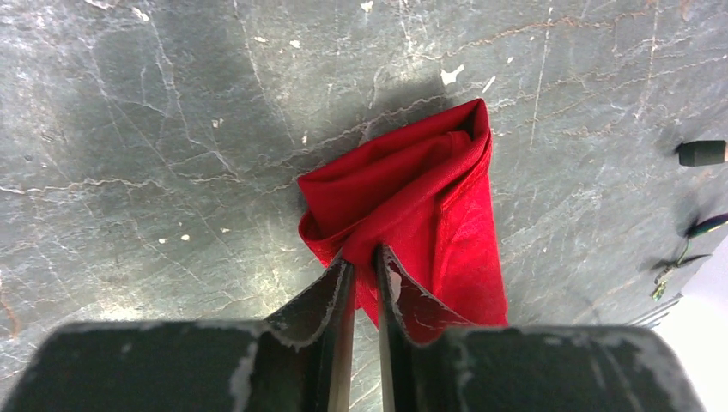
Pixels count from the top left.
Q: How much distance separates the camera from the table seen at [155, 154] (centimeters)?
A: 11.3 cm
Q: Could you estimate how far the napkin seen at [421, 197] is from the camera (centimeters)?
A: 14.8 cm
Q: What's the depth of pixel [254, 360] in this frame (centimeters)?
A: 3.2 cm
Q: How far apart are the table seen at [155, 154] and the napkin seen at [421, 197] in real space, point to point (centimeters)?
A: 9.3 cm
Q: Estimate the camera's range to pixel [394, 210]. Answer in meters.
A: 0.144 m
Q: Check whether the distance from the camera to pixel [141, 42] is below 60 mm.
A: no
